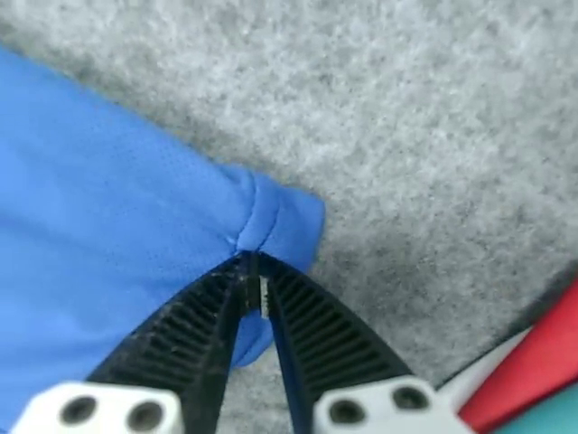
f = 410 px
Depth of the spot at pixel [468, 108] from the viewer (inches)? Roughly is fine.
approximately 4 inches
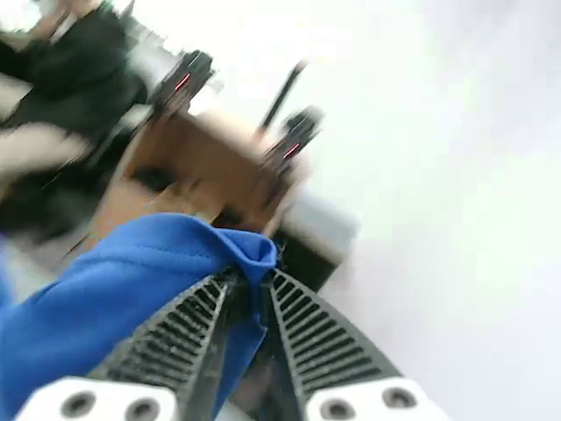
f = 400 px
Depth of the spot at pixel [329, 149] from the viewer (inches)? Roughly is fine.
approximately 62 inches
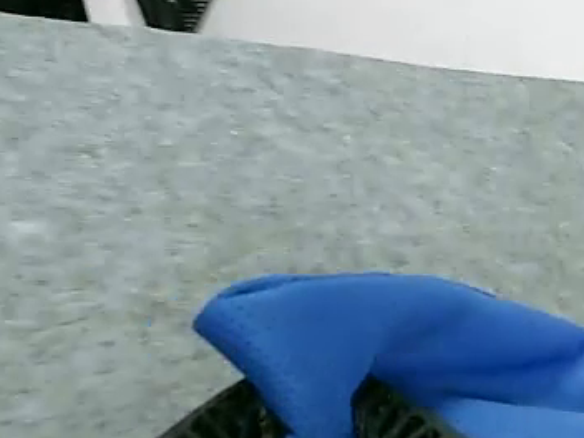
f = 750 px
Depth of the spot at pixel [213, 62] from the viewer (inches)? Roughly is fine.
approximately 16 inches
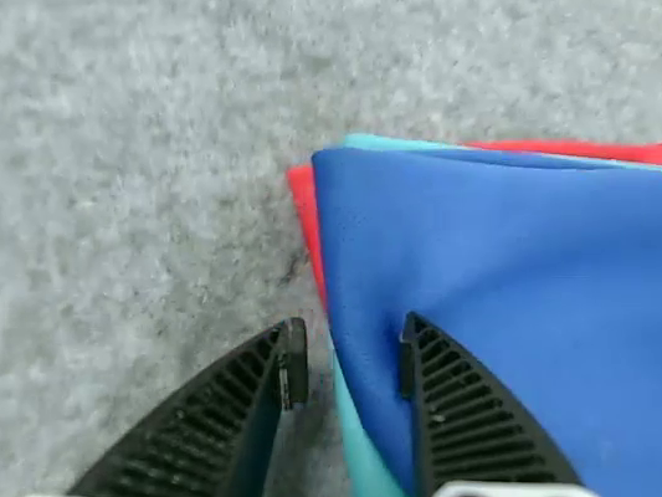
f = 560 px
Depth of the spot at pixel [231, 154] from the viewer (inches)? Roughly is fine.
approximately 7 inches
